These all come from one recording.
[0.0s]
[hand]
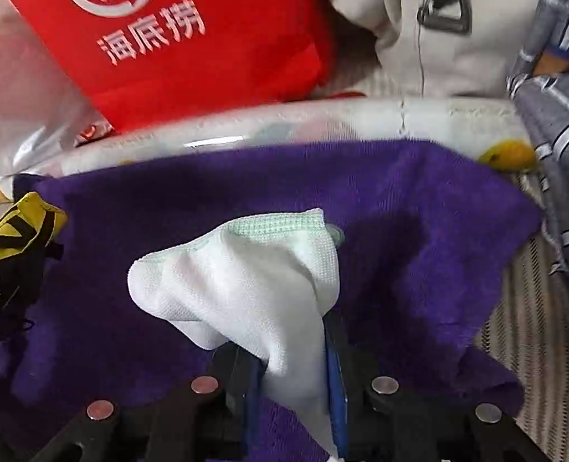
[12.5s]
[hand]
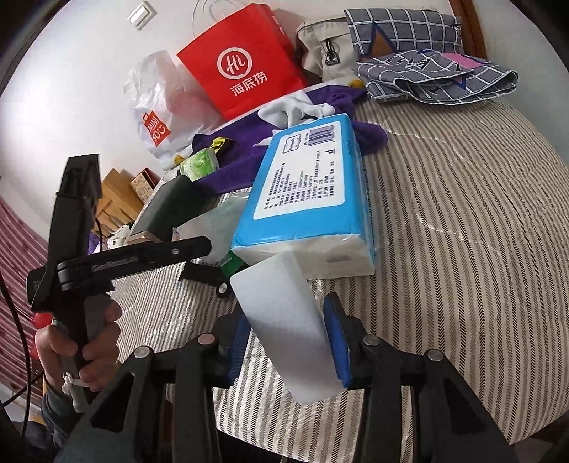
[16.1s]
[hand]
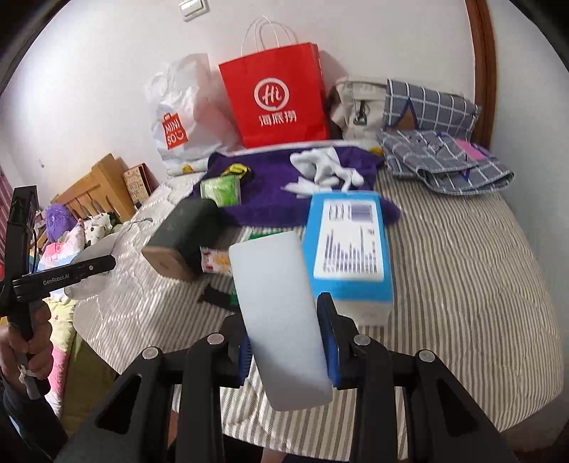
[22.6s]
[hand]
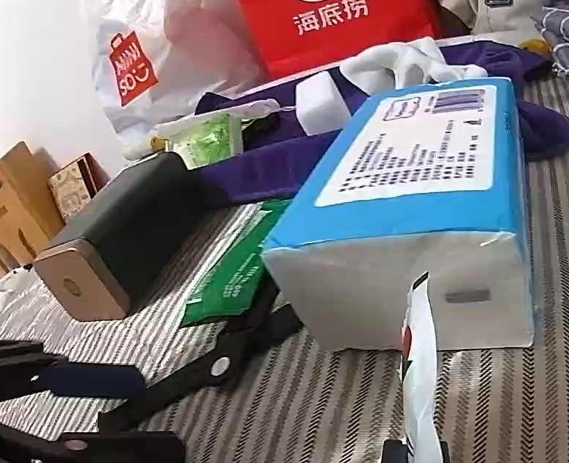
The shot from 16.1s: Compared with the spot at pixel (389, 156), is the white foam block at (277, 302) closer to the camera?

Yes

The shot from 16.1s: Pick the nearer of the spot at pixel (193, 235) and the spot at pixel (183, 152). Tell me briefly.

Looks like the spot at pixel (193, 235).

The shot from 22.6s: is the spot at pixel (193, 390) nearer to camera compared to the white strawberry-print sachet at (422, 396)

No

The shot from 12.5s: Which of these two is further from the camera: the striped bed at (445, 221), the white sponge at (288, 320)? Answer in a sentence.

It would be the striped bed.

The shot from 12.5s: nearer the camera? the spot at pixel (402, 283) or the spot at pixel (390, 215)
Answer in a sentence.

Pretty sure it's the spot at pixel (402, 283).

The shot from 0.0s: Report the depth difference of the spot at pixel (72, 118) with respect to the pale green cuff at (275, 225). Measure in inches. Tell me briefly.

Approximately 7.1 inches.

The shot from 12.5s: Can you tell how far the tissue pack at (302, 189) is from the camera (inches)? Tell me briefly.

Roughly 5.8 inches.

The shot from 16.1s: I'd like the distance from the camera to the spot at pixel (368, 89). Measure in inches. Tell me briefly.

Somewhere near 15.2 inches.

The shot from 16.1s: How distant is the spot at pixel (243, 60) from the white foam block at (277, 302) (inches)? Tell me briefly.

Roughly 21.5 inches.

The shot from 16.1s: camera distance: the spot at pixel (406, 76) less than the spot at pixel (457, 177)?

No

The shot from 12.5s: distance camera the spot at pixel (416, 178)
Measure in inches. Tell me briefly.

Close to 7.2 inches.

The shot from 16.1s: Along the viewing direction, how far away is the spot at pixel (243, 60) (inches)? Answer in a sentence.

It's 14.8 inches away.

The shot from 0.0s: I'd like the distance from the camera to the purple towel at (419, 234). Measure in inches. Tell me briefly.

5.7 inches.

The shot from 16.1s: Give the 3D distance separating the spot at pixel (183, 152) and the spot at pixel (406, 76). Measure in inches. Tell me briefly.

~26.1 inches

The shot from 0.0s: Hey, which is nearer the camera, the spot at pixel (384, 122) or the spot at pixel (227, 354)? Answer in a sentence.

The spot at pixel (227, 354) sits closer.

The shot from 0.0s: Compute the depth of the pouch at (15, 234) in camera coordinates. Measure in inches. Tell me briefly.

Maybe 7.3 inches.

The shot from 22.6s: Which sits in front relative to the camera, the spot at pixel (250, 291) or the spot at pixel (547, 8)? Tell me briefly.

The spot at pixel (250, 291), I think.

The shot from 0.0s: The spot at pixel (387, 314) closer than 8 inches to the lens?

Yes

